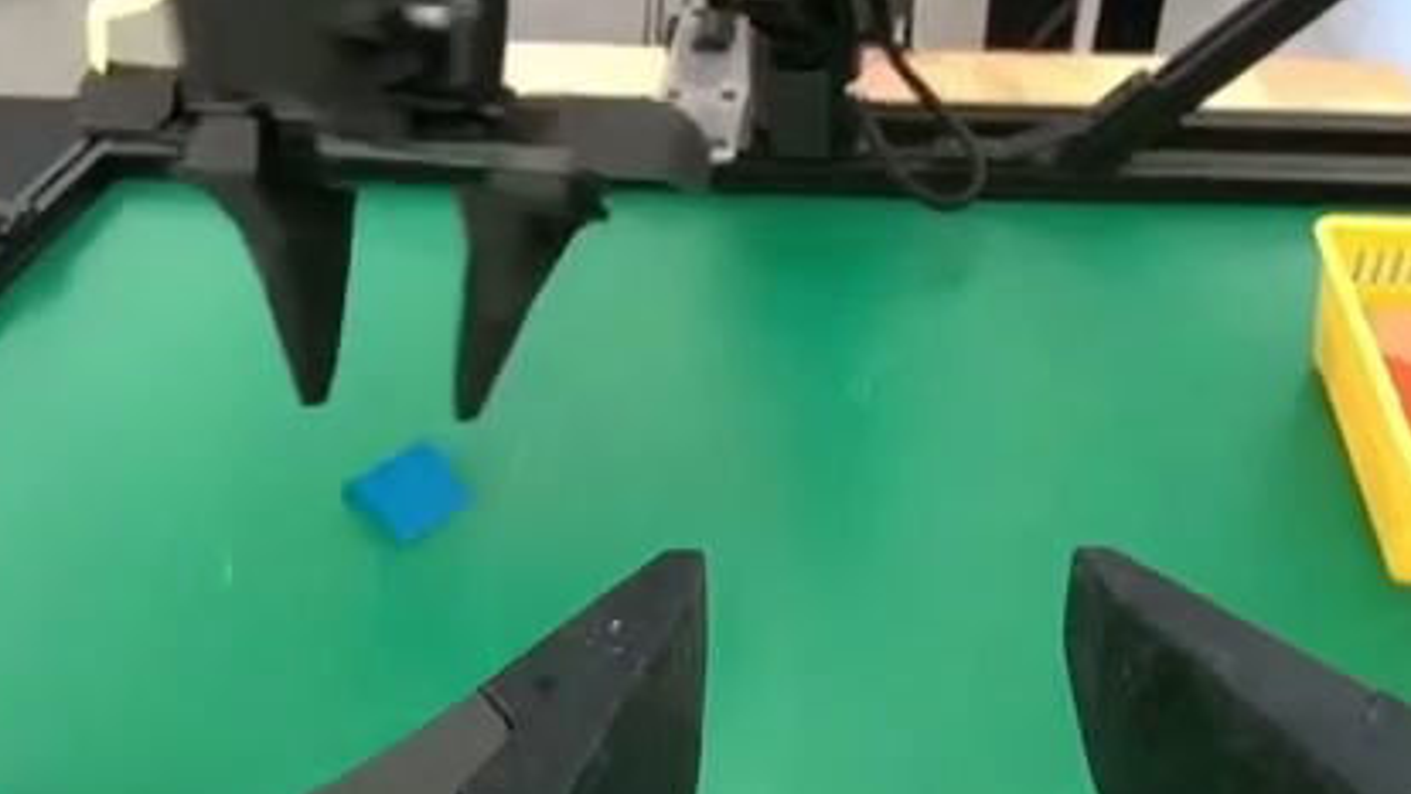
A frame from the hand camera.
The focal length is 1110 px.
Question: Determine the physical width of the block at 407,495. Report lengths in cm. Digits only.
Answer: 3.5

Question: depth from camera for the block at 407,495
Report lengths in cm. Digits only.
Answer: 39.6

